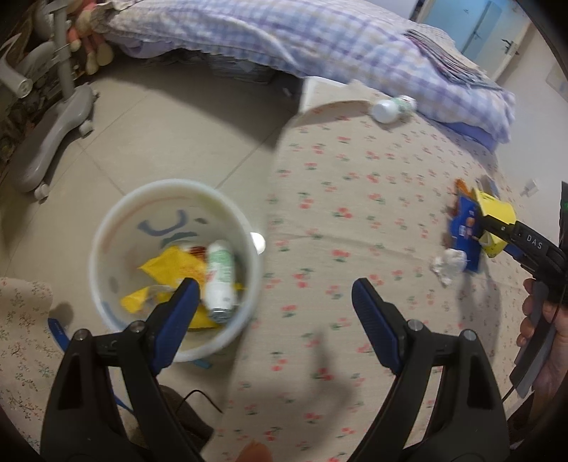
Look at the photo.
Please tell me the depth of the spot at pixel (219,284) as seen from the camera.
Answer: 234 mm
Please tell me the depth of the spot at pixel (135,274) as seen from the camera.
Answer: 257 mm
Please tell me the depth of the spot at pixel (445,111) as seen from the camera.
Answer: 276 mm
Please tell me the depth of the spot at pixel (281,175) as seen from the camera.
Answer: 233 mm
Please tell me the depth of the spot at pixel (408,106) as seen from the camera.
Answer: 265 mm
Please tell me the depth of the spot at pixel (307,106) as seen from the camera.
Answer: 287 mm
